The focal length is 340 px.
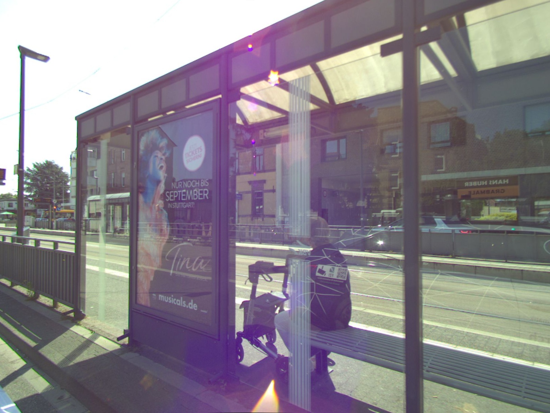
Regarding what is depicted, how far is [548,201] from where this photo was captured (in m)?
18.4

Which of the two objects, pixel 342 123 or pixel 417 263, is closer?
pixel 342 123

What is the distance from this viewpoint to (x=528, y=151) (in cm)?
1855

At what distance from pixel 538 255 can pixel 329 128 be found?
384 inches

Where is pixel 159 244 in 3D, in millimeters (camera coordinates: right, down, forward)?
(-6412, 2058, 18651)

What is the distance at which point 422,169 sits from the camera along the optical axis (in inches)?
72.5

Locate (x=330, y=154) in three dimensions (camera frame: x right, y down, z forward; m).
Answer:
(0.34, -0.31, 2.15)

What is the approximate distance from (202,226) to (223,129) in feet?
58.5

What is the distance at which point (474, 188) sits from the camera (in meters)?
28.0

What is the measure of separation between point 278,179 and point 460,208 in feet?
122

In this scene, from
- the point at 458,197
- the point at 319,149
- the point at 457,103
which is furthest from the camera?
the point at 458,197

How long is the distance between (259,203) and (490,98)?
7.58 feet

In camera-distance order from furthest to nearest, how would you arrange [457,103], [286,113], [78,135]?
[78,135] > [457,103] > [286,113]

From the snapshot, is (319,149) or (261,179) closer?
(319,149)

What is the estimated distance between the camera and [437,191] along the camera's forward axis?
1778 millimetres

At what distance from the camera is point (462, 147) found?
20.4 m

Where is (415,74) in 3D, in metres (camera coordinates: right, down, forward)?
(0.69, -0.64, 1.75)

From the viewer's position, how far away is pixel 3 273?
6.46 m

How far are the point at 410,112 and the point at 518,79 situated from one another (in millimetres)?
1935

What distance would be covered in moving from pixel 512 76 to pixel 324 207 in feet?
7.36

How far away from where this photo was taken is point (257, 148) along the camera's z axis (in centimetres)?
244

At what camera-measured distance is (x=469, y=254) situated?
1152 cm

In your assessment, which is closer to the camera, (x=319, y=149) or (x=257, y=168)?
(x=319, y=149)
